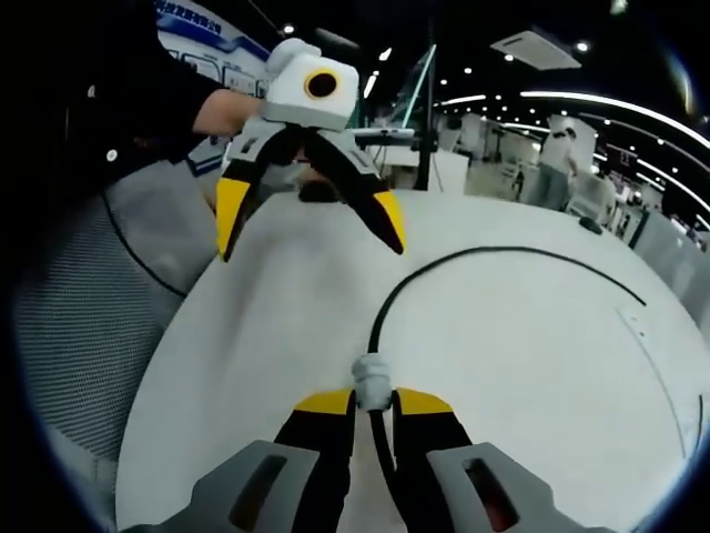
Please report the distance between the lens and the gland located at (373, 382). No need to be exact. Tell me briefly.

The depth of the gland located at (373, 382) is 11 centimetres.

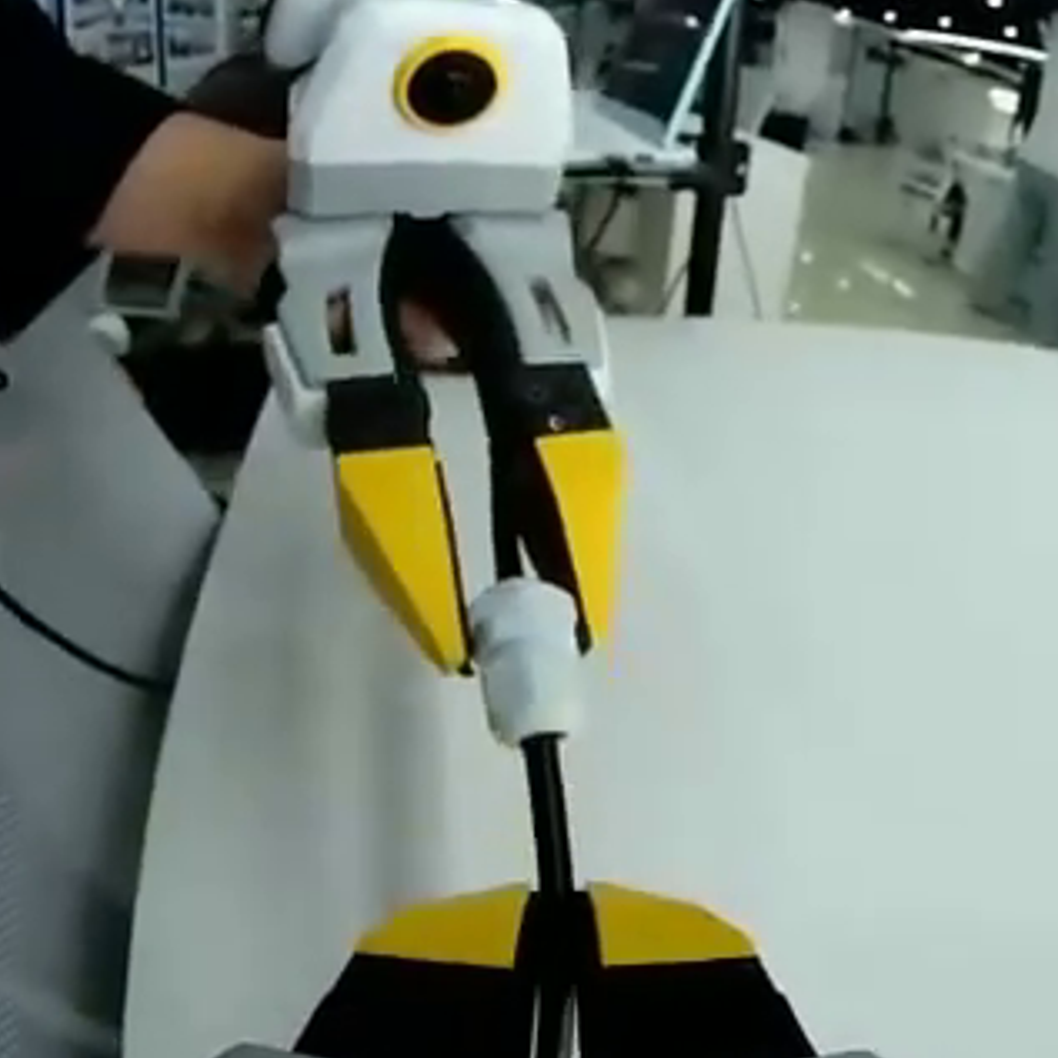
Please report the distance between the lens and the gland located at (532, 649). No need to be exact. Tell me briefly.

The depth of the gland located at (532, 649) is 13 centimetres.

